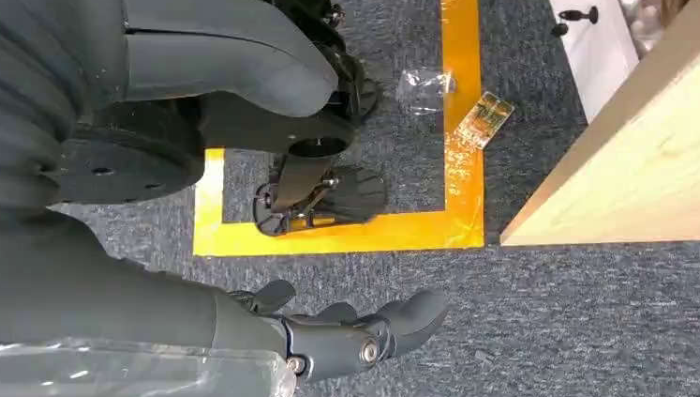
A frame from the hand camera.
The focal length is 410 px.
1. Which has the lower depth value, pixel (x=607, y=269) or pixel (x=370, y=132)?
Pixel (x=607, y=269)
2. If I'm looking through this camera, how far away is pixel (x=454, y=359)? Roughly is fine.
24 inches
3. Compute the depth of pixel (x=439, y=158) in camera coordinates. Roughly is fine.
26 inches
